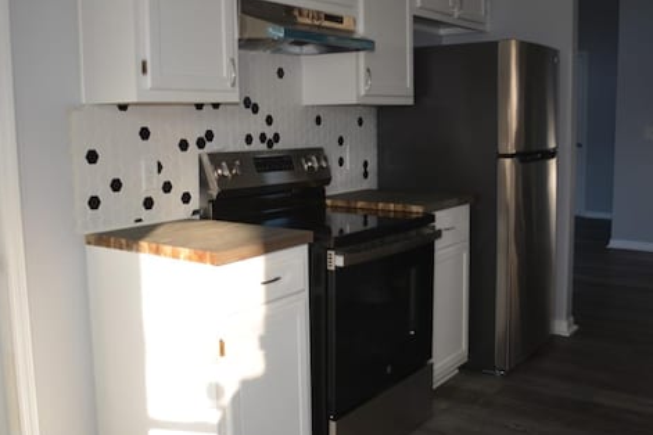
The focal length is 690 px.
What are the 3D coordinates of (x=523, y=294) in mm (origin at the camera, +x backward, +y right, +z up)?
(-3669, 1037, -405)

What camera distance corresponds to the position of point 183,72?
2.30 m

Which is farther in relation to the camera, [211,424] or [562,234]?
[562,234]

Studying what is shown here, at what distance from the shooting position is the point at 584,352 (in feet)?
12.8

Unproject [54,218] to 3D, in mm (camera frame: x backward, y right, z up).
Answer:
(-2336, -915, -2)

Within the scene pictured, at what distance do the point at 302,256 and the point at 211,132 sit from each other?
0.76m

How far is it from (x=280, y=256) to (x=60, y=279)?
761mm

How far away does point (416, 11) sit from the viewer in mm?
3507

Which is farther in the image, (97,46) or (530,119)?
(530,119)

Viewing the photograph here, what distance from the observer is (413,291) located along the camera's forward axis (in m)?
2.96

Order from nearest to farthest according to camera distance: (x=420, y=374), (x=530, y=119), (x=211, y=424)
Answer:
(x=211, y=424) → (x=420, y=374) → (x=530, y=119)

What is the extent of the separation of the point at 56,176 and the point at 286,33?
950 mm

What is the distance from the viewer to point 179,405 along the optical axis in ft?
7.20

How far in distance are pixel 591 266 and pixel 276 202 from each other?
382cm

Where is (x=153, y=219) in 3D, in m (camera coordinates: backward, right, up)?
(-2.62, -0.66, -0.01)

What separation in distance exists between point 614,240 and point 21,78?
589 cm

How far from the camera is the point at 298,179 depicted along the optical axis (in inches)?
127

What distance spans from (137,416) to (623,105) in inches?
223

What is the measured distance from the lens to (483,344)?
11.8ft

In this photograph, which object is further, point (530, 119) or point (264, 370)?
point (530, 119)

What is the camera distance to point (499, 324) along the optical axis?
11.7ft

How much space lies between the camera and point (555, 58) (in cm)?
383

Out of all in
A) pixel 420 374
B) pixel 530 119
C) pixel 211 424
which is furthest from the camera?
pixel 530 119
